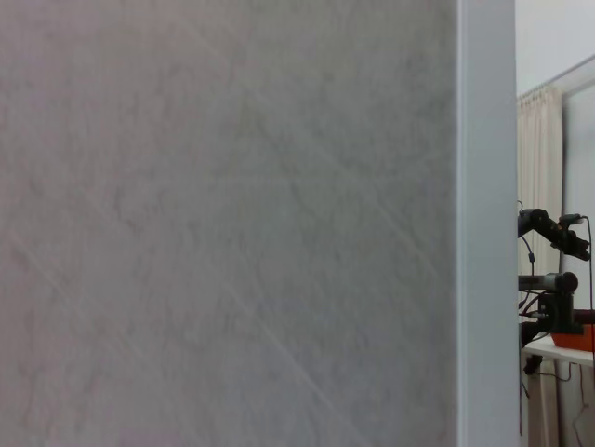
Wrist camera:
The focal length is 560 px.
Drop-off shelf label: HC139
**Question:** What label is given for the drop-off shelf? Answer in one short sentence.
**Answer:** The drop-off shelf label is HC139.

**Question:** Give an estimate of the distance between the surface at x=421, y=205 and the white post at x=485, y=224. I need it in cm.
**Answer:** Somewhere around 6.3 centimeters.

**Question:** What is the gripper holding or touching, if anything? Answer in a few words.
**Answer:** Nothing; no gripper is visible

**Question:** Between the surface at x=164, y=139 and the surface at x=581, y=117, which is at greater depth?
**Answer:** The farther one is the surface at x=581, y=117.

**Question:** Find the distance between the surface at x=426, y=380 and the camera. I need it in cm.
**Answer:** Looks like 51.8 centimeters.

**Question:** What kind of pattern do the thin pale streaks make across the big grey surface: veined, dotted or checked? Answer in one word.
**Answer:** Veined

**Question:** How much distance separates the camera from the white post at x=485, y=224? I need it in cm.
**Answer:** Roughly 53.5 centimeters.

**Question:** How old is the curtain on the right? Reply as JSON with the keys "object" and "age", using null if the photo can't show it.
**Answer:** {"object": "curtain", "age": null}

